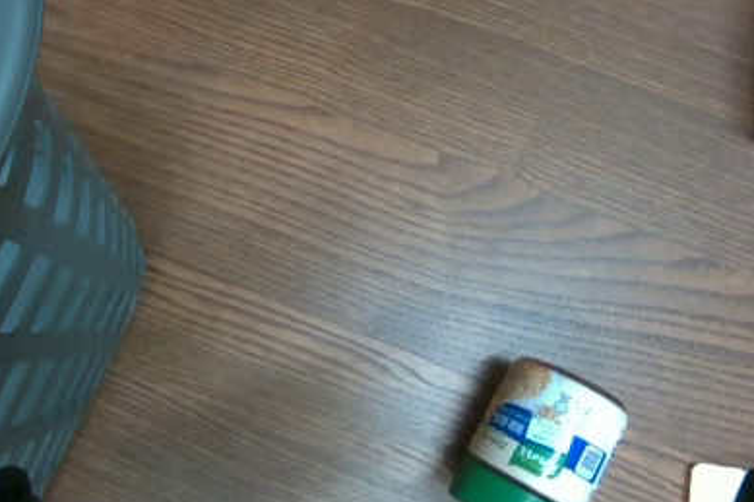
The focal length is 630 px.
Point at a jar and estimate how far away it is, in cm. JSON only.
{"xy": [549, 435], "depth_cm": 30.8}
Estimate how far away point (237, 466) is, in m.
0.362
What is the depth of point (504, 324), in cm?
38.0
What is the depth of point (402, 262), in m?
0.381
